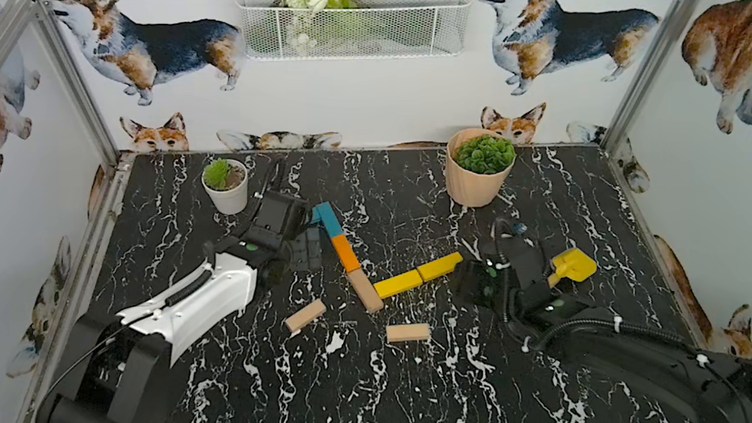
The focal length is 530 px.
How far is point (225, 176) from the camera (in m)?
1.056
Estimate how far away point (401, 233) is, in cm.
109.8
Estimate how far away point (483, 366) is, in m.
0.906
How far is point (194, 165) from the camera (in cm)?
122.2
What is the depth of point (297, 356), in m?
0.922
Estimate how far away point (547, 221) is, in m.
1.112
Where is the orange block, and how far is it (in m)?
(347, 257), 1.043 m
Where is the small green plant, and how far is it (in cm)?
(217, 171), 105.3 cm
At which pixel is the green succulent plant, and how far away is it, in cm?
(485, 154), 106.4 cm
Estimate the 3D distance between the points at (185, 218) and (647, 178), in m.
1.014
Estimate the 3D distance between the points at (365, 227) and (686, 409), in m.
0.682
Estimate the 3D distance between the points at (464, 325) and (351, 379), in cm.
23.0
